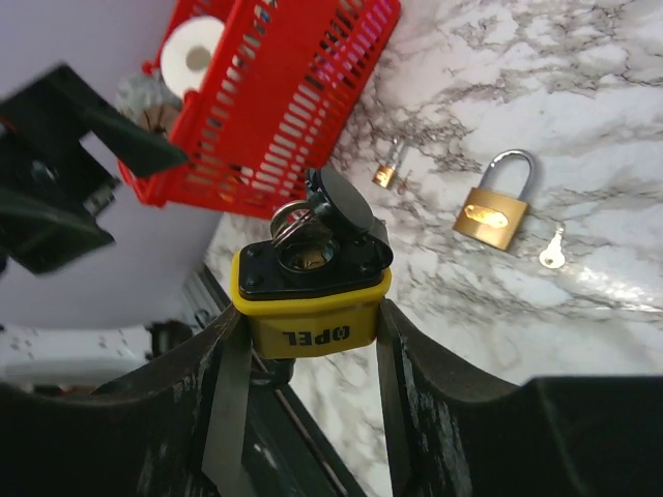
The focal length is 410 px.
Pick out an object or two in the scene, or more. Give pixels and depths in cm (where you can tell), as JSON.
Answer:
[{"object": "yellow padlock", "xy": [312, 300], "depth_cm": 12.2}, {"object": "ring", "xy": [294, 228]}]

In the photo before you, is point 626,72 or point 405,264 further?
point 405,264

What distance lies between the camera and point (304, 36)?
527 millimetres

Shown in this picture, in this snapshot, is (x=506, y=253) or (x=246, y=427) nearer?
(x=506, y=253)

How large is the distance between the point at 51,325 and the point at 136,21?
2.038 feet

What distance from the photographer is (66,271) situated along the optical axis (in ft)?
2.645

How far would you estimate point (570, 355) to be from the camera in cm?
34.0

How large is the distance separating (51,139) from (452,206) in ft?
1.261

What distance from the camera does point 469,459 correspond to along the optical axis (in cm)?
5.5

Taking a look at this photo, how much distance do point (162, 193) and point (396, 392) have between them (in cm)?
48.8

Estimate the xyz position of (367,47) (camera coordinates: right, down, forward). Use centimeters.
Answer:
(4.9, -30.1, 59.7)

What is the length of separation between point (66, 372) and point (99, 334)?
6.5cm

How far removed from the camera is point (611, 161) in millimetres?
352

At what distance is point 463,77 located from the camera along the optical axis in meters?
0.496

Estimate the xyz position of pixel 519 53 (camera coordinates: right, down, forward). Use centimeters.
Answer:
(20.5, -21.8, 44.5)

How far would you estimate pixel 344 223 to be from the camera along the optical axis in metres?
0.112

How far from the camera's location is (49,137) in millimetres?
301
